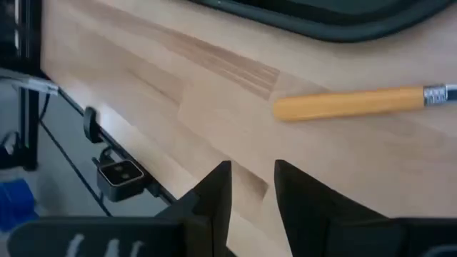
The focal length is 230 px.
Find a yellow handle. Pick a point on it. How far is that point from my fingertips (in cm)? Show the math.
Where the fingertips would meet: pixel (253, 169), depth ≈ 10.9 cm
Yellow handle: pixel (338, 104), depth ≈ 16.0 cm
Forward = object depth - fingertip depth = 16.0 - 10.9 = 5.1 cm
Right of the fingertips ≈ 6.5 cm
Down from the fingertips ≈ -3.6 cm
Total distance = √(forward² + right² + down²) = √(5.1² + 6.5² + (-3.6)²) = 9.0 cm
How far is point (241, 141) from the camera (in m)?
0.22
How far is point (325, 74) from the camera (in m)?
0.17
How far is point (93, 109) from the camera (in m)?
0.39
